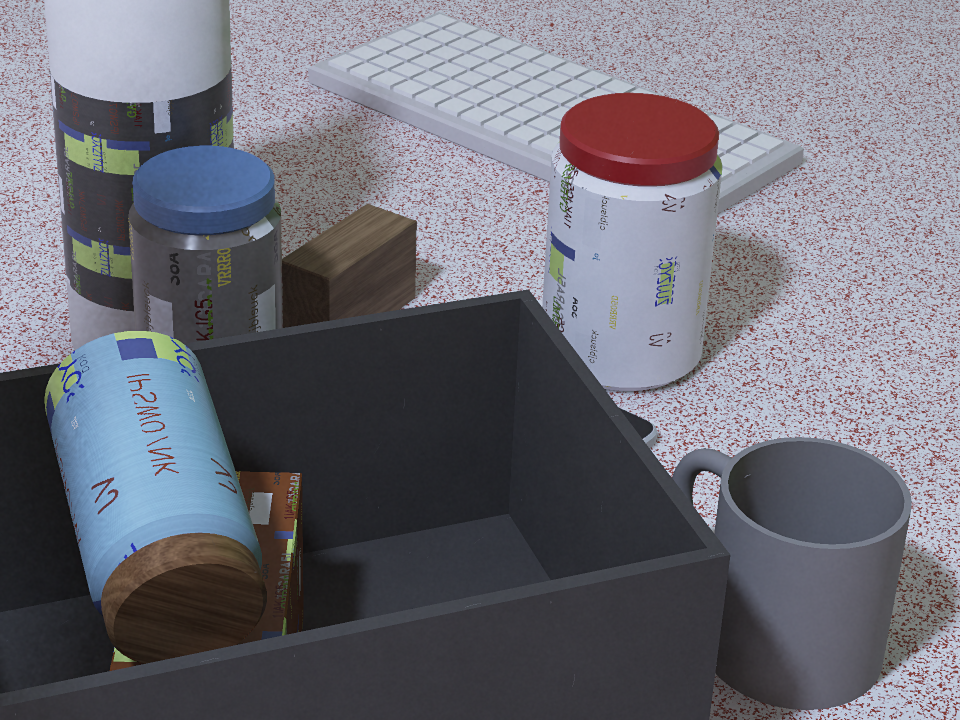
1. How far away from the viewer does the jar @ x=205, y=245 sit? Report lengths in cm.
Looks like 95.0 cm.
2. Tell me the distance from the camera to the mug @ x=802, y=592. Report lengths in cm.
Its depth is about 83.4 cm.
3. Compute the depth of pixel x=746, y=180 in camera coordinates. Report lengths in cm.
Looks like 124.6 cm.
4. Give the depth of pixel x=714, y=77 relative to the camera. Report lengths in cm.
Looks like 140.1 cm.
5. Using depth, how far is the jar @ x=205, y=245 from the mug @ x=802, y=592? Report lengths in cm.
Looks like 31.6 cm.
